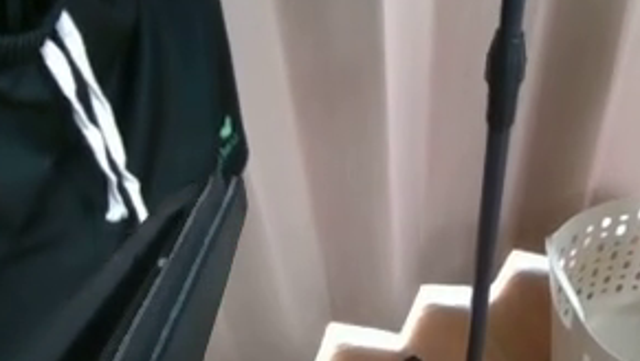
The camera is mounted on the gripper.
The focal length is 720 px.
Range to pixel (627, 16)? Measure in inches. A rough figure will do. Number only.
40
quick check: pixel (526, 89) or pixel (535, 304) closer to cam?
pixel (526, 89)
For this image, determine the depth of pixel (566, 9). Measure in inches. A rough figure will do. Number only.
39
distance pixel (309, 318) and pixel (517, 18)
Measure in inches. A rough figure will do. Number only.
31
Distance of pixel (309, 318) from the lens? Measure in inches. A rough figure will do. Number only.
49
